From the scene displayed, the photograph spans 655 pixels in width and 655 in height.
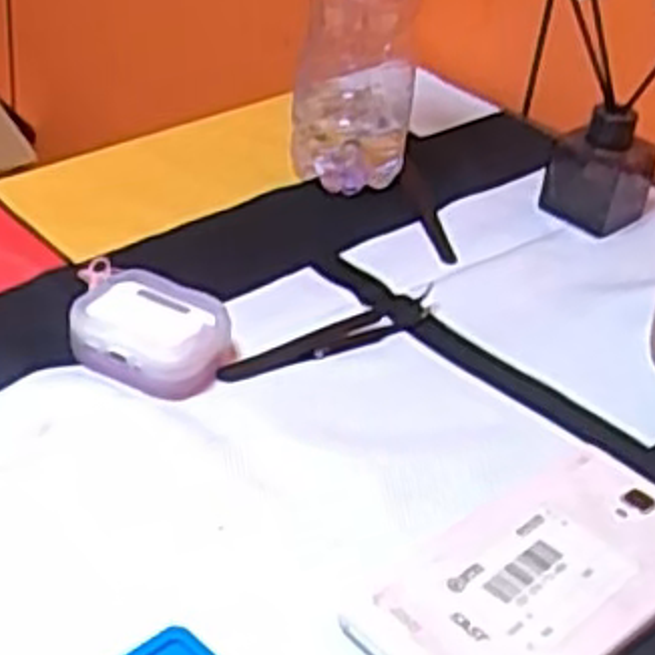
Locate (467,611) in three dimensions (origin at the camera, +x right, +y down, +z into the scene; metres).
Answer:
(0.047, 0.097, 0.405)

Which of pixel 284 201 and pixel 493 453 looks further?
pixel 284 201

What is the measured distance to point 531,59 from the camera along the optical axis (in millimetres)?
768

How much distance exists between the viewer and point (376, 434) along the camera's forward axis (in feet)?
1.615

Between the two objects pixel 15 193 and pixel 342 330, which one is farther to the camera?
pixel 15 193

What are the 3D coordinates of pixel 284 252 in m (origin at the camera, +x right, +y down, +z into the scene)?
(-0.022, -0.039, 0.604)

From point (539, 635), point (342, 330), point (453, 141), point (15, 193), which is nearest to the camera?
point (539, 635)

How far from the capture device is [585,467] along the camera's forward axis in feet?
1.544

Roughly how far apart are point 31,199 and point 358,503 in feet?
0.926

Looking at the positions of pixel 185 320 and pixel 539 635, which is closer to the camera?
pixel 539 635

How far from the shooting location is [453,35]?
0.750 meters

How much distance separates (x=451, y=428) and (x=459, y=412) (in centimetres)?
1.2

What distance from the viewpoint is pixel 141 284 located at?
521 mm

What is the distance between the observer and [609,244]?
2.120 feet

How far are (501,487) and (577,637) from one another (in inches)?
3.02

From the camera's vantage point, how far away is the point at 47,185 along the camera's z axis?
25.10 inches

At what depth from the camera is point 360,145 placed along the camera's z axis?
26.36 inches

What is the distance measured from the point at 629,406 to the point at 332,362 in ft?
0.434

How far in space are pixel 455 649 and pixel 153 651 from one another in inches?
3.90

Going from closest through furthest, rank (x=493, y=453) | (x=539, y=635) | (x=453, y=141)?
(x=539, y=635) → (x=493, y=453) → (x=453, y=141)

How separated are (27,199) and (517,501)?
322 millimetres

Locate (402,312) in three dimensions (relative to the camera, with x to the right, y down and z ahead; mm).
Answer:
(36, -7, 562)

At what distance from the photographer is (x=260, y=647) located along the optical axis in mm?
443
